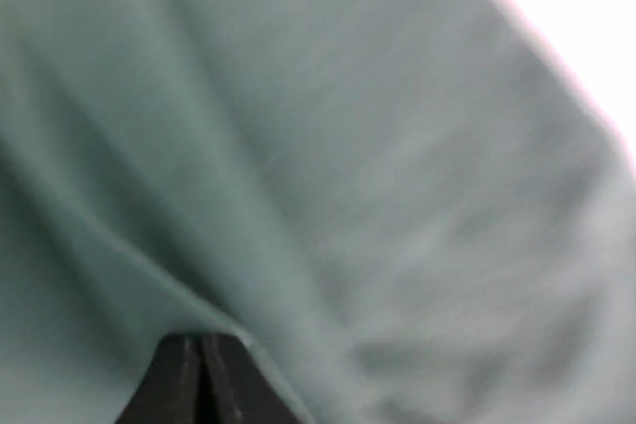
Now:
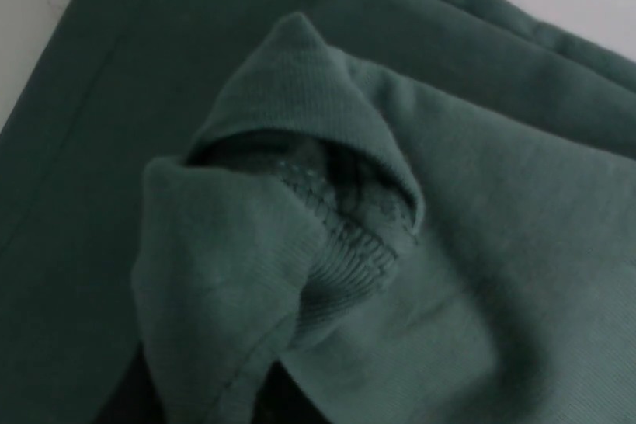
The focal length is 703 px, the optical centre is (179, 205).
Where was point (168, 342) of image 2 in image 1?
on the gripper
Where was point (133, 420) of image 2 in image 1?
on the gripper
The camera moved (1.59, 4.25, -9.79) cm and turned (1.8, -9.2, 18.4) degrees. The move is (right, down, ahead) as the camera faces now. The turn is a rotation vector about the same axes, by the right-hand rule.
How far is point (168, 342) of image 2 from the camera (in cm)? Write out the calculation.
In image 1: it moves with the camera, so can't triangulate
Depth ≈ 9.5 cm
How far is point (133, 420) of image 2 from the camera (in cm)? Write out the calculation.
In image 1: it moves with the camera, so can't triangulate
Depth ≈ 8.7 cm
